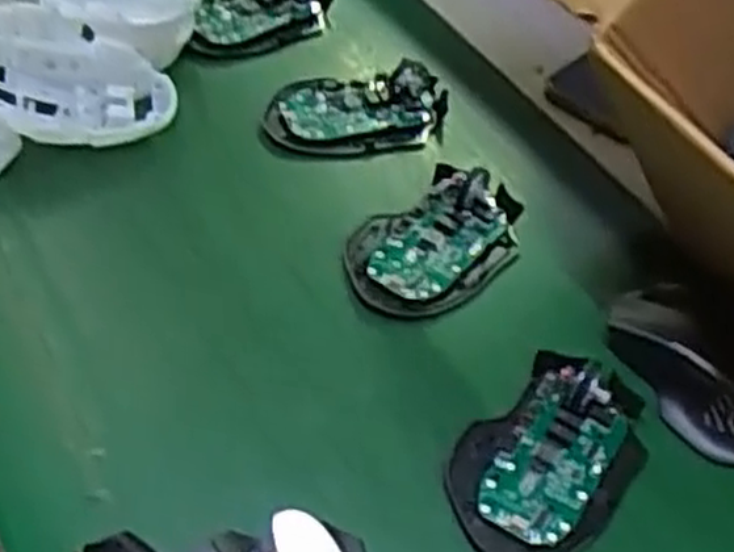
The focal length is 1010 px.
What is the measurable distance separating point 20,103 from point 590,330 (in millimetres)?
359

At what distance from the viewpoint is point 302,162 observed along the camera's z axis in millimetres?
628

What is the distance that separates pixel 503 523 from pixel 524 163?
284mm

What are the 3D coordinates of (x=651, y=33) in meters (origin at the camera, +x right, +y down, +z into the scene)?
(0.138, -0.117, 0.489)

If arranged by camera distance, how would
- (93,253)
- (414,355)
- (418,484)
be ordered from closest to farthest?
1. (418,484)
2. (414,355)
3. (93,253)

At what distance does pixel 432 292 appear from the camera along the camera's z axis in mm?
545

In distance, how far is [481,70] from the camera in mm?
752

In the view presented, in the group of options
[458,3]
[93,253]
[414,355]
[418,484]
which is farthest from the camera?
[458,3]

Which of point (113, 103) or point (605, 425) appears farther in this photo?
point (113, 103)

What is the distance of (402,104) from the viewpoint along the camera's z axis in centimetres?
65.3

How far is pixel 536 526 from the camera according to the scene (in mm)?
443

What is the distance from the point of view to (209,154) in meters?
0.632

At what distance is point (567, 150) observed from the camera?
68.4cm

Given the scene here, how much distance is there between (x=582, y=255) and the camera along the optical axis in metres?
0.590

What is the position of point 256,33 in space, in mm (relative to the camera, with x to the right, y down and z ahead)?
(-77, -169, 711)

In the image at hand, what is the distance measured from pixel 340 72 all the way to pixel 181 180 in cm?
13.8

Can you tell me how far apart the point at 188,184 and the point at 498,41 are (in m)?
0.292

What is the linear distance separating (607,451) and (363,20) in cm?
42.6

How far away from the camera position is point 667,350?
19.49 inches

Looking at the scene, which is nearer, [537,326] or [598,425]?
[598,425]

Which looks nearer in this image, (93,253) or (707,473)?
(707,473)

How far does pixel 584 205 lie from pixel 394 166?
0.123m

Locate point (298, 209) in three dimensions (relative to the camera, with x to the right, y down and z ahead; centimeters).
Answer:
(-4.1, -3.9, 60.3)
